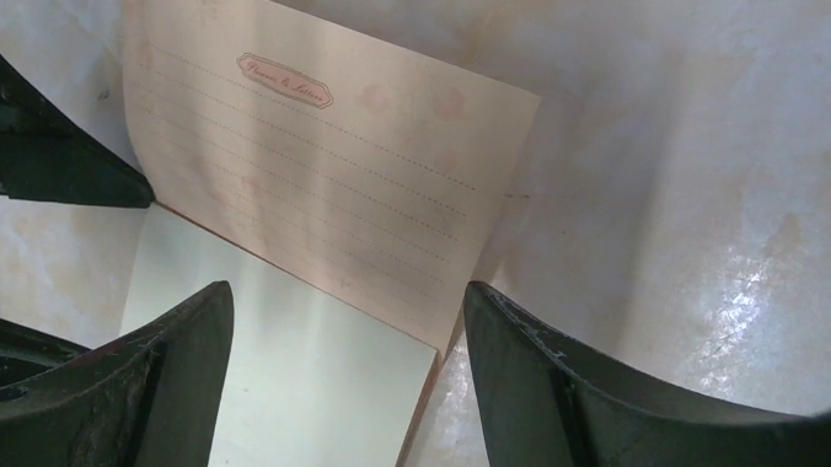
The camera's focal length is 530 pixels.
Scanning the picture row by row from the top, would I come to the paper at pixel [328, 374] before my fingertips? no
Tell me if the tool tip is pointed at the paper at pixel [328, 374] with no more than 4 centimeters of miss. no
